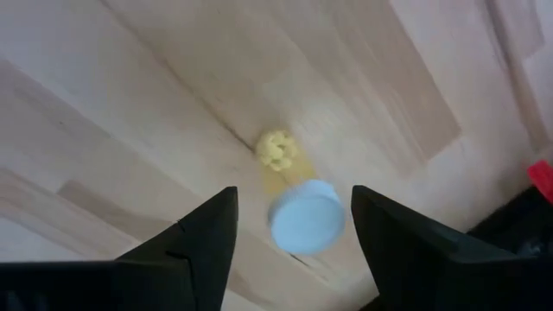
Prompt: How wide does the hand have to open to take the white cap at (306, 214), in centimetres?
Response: 2.5 centimetres.

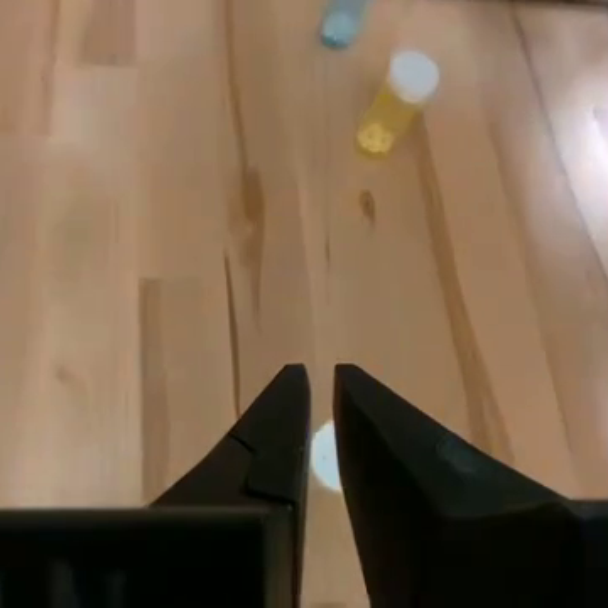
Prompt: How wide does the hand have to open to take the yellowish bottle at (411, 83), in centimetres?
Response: 2.3 centimetres.

